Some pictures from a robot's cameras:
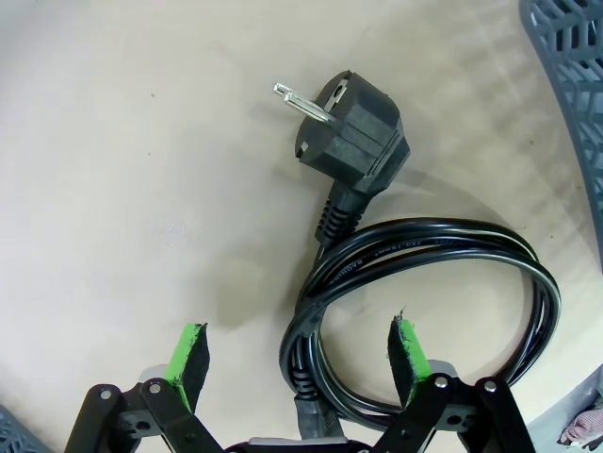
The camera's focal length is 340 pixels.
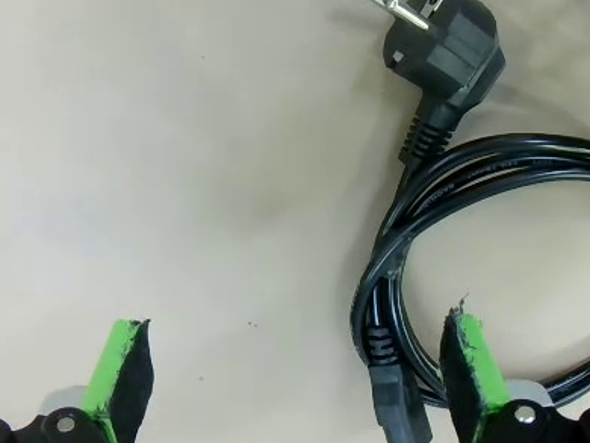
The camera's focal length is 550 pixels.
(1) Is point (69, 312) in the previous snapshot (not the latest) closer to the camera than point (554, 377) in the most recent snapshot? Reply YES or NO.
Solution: YES
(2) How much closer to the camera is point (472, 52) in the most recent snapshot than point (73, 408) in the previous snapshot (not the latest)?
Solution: 1.1 inches
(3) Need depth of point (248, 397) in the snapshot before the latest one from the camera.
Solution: roughly 7.3 inches
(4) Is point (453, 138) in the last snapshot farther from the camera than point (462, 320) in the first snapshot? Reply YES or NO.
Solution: YES
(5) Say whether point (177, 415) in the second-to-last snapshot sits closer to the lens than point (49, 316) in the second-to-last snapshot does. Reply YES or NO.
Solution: YES
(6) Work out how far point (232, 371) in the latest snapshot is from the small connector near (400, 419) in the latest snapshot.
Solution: roughly 3.0 inches
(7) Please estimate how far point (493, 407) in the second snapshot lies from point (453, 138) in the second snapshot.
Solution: roughly 5.0 inches
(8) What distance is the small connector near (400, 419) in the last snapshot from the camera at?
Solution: roughly 8.4 inches
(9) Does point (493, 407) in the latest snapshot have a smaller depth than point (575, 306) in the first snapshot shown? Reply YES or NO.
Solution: YES
